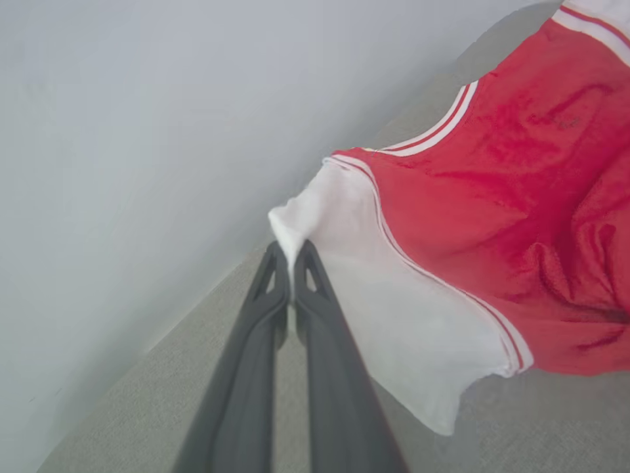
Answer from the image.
Say how far the pale wall at pixel (x=85, y=163) is from the point at (x=181, y=237).
=> 17.2 cm
Tell me whether the point at (x=157, y=237) is closer to the camera than the pale wall at pixel (x=85, y=163). Reply YES or NO.
=> NO
Could you check which is nearer to the camera, the point at (x=508, y=127) or the point at (x=8, y=393)?
=> the point at (x=508, y=127)
distance from the point at (x=508, y=127) to the point at (x=157, y=237)?
=> 46.9 cm
Can you tell how far the point at (x=0, y=299) is from the camera?
=> 38.6 cm
Work out whether the point at (x=181, y=237) or the point at (x=178, y=52) is the more distant one.
=> the point at (x=181, y=237)
Compute the depth of the point at (x=205, y=274) in camera coordinates.
=> 56.6 cm
